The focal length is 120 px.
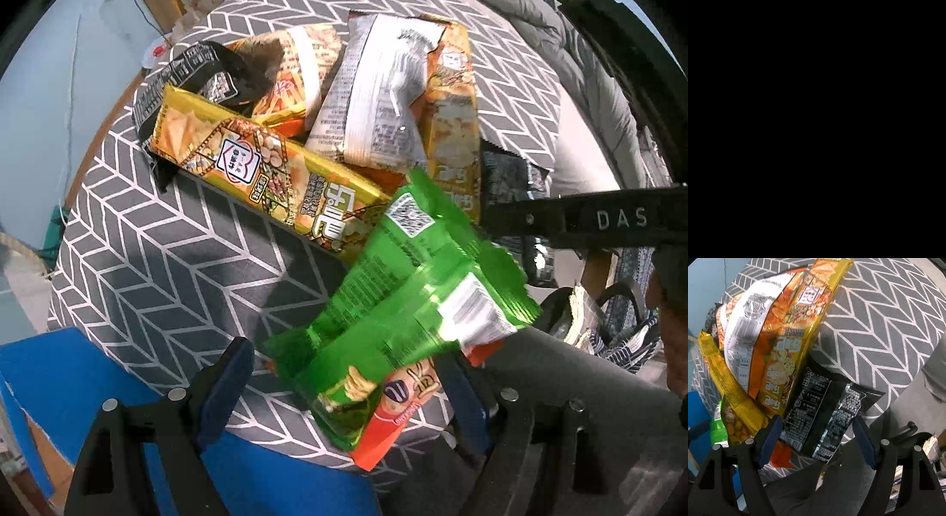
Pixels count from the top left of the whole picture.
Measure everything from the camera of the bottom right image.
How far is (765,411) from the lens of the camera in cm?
13.8

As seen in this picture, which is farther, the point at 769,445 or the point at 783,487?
the point at 783,487

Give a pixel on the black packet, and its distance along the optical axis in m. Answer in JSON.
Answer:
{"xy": [820, 415], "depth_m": 0.120}

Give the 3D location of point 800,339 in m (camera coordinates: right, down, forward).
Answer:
(-0.016, -0.045, 0.109)

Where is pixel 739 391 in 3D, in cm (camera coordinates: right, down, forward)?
(-9.7, 0.5, 13.1)

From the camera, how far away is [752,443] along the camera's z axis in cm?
7.0

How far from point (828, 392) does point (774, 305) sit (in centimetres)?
10.1

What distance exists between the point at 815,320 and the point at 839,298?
54 millimetres

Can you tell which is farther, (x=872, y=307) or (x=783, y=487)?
(x=783, y=487)

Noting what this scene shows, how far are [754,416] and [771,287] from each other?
0.140 meters

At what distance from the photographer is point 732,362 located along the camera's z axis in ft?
0.352

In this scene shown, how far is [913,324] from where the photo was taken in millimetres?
100

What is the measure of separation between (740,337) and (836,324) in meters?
0.104

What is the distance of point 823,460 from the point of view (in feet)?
0.394

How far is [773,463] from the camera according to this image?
0.453 ft

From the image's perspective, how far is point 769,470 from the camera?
202 millimetres

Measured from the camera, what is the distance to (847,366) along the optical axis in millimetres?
131

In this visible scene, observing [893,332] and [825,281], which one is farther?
[893,332]
